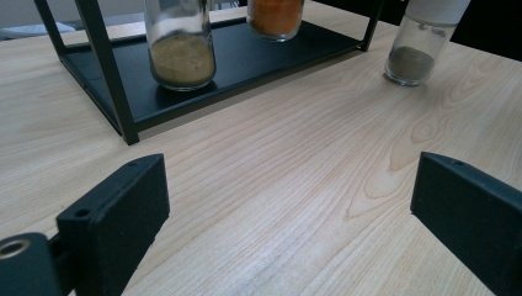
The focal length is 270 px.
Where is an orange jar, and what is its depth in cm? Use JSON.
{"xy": [275, 17], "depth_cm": 28.5}
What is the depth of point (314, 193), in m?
0.206
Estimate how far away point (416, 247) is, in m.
0.177
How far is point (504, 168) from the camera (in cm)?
24.5
